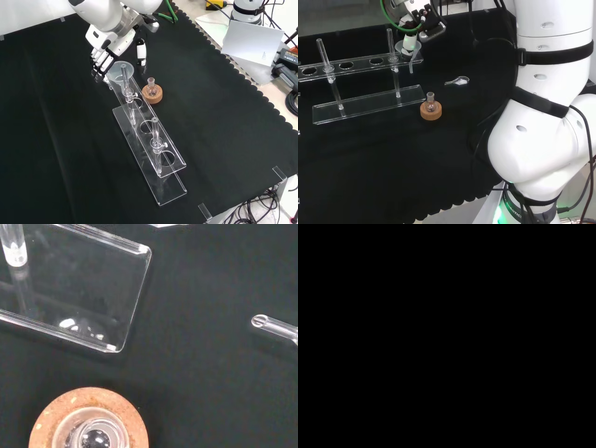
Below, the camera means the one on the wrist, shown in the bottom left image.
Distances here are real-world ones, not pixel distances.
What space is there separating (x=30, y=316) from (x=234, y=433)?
7.01 inches

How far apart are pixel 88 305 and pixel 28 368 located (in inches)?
2.60

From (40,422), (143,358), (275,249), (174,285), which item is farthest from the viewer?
(275,249)

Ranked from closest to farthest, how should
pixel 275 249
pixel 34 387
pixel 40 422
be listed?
pixel 40 422 < pixel 34 387 < pixel 275 249

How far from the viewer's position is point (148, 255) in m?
0.35

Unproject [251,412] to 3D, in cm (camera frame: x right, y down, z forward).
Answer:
(8.0, 5.9, 32.7)

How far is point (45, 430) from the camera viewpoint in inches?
10.44

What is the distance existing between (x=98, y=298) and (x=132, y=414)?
9.8cm

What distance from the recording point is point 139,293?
1.098ft

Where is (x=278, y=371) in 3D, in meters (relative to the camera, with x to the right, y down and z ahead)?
(0.105, 0.029, 0.342)

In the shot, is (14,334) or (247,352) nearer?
(14,334)

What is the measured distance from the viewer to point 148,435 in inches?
12.04

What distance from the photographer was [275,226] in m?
0.38

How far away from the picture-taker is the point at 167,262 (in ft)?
1.14

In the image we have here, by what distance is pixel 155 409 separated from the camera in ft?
1.02

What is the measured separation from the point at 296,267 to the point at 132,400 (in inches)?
7.47

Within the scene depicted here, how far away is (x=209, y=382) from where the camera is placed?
1.072ft

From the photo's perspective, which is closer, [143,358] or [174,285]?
[143,358]

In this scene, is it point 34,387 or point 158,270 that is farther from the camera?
point 158,270

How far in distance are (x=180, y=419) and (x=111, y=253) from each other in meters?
0.14

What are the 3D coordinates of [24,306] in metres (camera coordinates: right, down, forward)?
(-0.094, -0.022, 0.312)

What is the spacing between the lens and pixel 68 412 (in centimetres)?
27.0

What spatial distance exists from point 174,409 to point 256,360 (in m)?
0.08
